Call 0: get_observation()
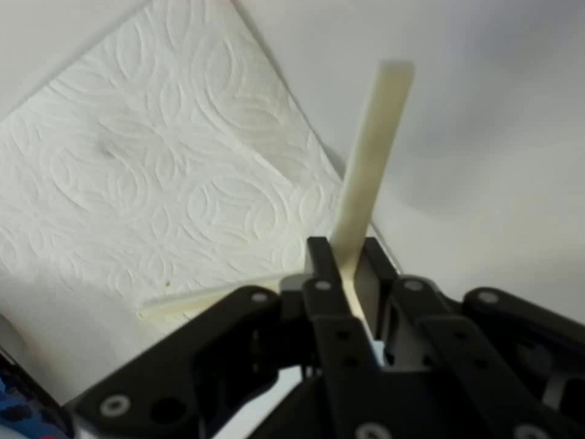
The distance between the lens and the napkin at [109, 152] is 0.211 m.
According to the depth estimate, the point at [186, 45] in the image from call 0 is 0.179 m from the camera.
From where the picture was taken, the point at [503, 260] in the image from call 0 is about 0.230 m away.
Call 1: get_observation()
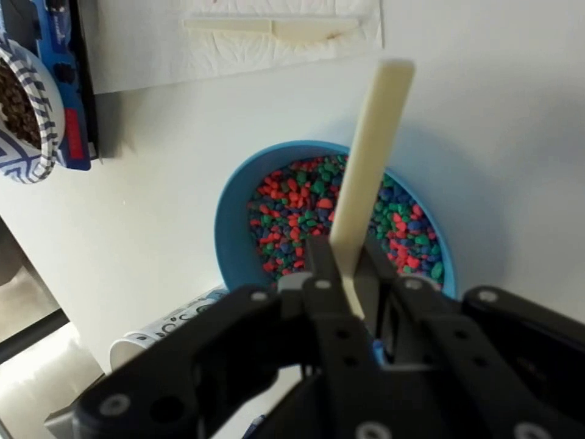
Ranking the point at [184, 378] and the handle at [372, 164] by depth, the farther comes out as the handle at [372, 164].
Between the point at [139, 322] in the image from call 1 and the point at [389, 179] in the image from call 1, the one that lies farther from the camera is the point at [139, 322] in the image from call 1.
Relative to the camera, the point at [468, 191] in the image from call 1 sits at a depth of 0.296 m.
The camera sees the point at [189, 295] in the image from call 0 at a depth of 0.266 m.
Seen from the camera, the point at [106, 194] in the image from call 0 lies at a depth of 0.228 m.
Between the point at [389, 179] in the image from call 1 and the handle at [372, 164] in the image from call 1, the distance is 0.137 m.
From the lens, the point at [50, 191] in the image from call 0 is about 0.230 m away.
